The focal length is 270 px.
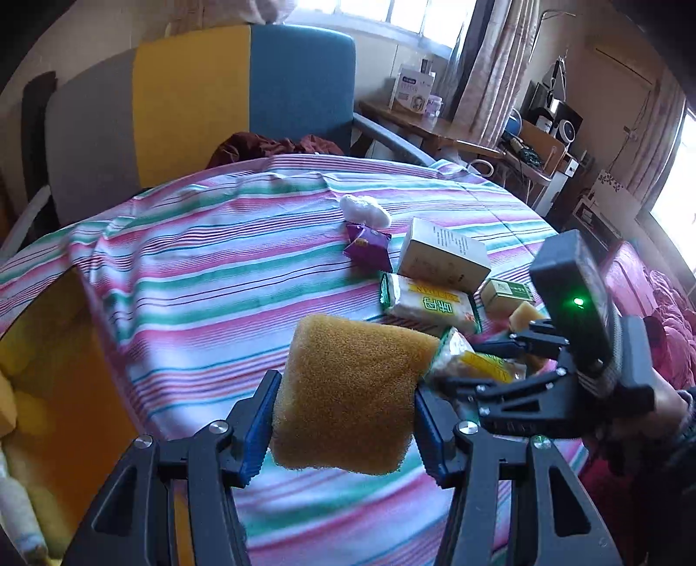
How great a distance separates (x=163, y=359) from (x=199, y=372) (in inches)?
1.28

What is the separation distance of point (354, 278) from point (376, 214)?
3.70 inches

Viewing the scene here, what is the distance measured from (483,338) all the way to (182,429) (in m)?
0.292

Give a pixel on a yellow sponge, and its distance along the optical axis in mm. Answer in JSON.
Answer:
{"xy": [353, 392], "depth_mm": 90}

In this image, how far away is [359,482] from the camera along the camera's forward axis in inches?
6.13

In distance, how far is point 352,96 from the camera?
0.745 metres

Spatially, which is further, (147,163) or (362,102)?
(362,102)

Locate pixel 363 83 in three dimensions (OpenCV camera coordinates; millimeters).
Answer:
(103, -1048, 953)

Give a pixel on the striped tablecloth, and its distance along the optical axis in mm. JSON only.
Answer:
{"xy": [196, 283], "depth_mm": 238}

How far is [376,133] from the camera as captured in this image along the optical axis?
2.412 feet

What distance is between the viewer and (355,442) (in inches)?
3.56

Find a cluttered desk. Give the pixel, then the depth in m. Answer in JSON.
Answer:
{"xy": [435, 126], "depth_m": 0.881}

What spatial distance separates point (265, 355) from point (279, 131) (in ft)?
2.676

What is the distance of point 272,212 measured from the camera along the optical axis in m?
0.329

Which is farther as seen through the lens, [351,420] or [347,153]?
[347,153]

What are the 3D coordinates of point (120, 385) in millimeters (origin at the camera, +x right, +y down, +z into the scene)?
(-184, 68, 158)

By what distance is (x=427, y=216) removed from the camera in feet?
1.296

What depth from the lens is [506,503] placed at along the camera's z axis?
0.482 feet

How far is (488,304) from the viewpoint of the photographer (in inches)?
11.11

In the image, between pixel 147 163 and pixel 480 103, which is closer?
pixel 147 163
